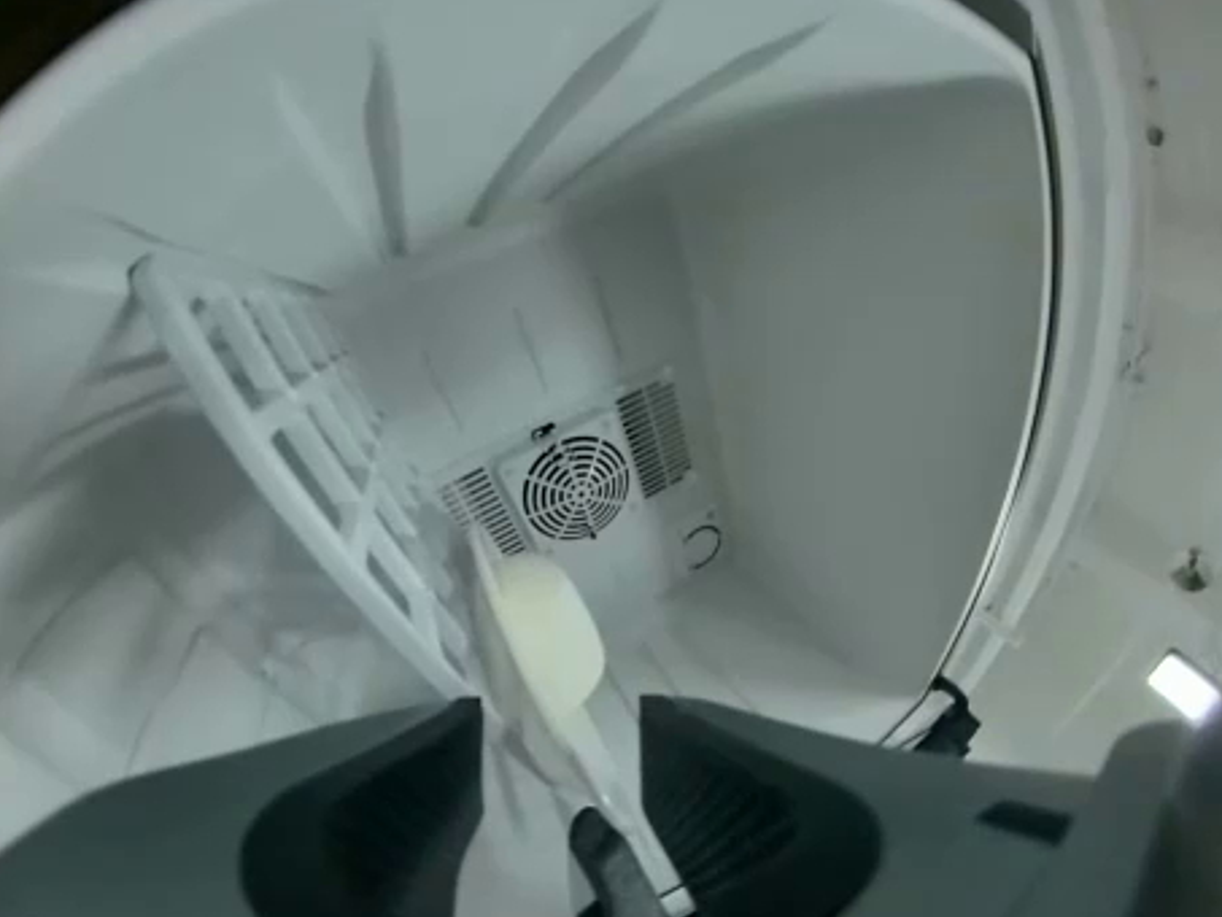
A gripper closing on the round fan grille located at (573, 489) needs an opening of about 8 centimeters.
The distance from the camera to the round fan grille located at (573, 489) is 28 centimeters.
